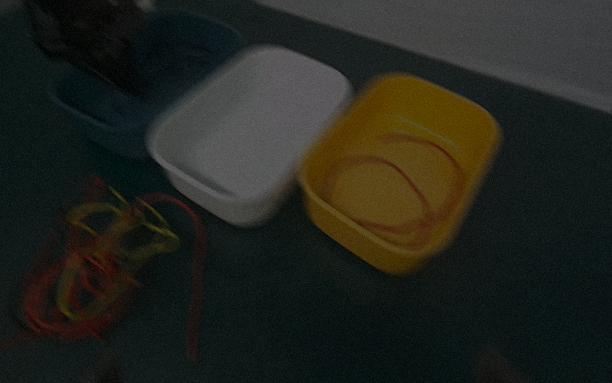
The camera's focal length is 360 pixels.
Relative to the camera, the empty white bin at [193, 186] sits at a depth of 14 inches.
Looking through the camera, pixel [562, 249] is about 16 inches away.
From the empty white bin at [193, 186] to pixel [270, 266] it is 4 inches.
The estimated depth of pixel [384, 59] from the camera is 24 inches.
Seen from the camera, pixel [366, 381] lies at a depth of 13 inches.
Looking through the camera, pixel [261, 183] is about 17 inches away.
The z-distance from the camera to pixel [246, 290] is 14 inches.
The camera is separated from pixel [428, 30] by 24 inches.
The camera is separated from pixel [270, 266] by 15 inches.
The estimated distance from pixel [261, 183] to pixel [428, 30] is 16 inches.
